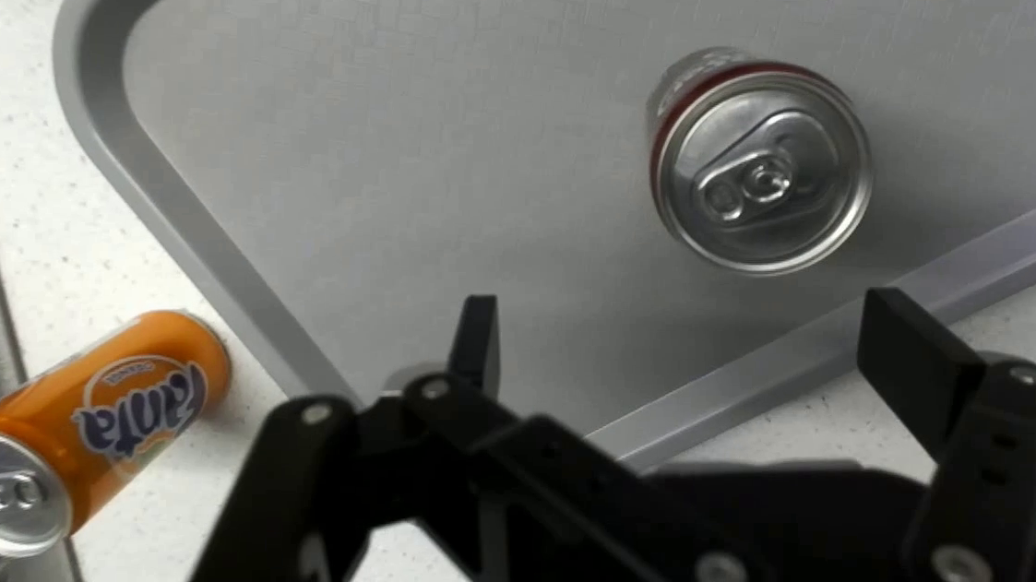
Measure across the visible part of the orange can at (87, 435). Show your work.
Physical span ≈ 5.5 cm
Endpoints: (49, 371), (120, 490)
Span in pixels = √((120 − 49)² + (490 − 371)²) = 139 px
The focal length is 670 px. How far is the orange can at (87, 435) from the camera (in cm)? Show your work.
Distance = focal length × physical span / span in pixels = 670 × 5.5 / 139 = 26.5 cm
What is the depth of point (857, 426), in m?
0.308
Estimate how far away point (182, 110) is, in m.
0.295
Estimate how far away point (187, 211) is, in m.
0.302
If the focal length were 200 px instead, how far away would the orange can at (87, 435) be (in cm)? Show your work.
Distance = focal length × physical span / span in pixels = 200 × 5.5 / 139 = 7.9 cm
